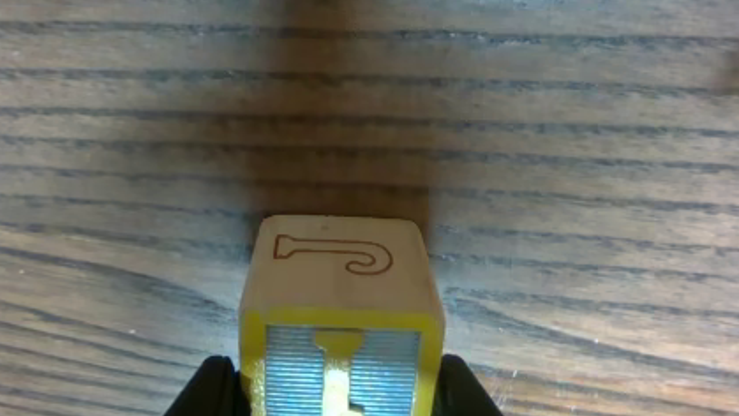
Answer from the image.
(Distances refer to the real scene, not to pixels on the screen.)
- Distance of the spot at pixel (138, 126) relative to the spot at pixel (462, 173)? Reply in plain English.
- Approximately 6 cm.
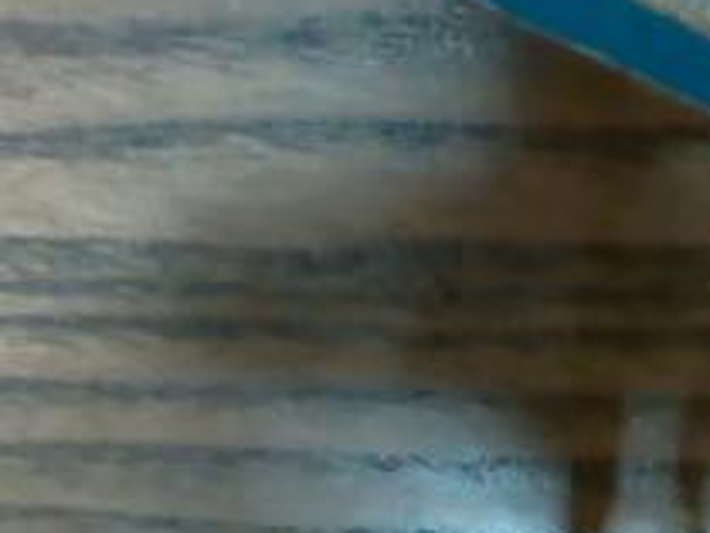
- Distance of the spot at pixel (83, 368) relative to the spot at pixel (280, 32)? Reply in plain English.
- Approximately 4 cm.
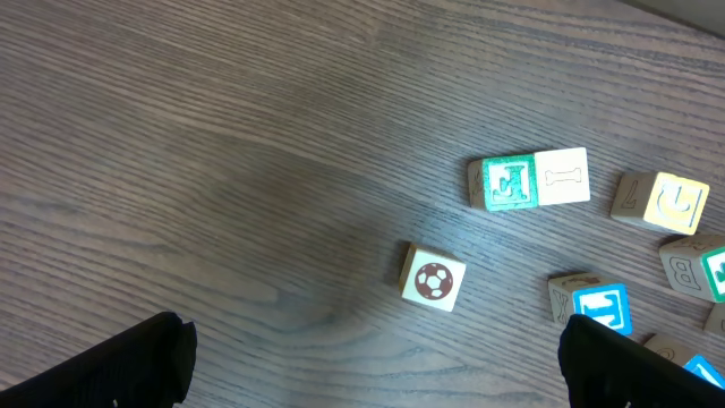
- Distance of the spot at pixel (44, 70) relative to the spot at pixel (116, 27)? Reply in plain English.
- Approximately 6 cm.
